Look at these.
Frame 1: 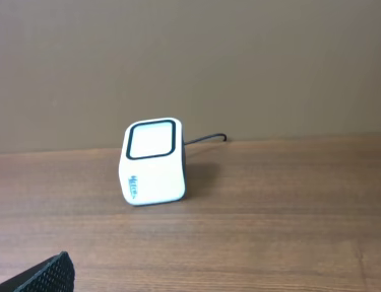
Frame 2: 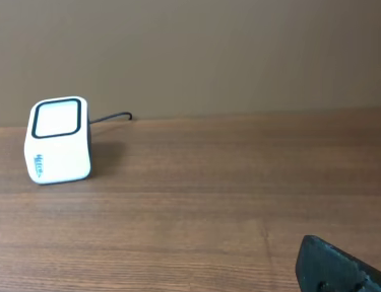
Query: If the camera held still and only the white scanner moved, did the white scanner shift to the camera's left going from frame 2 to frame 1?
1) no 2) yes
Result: 1) no
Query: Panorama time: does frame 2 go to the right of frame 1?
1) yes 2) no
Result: 1) yes
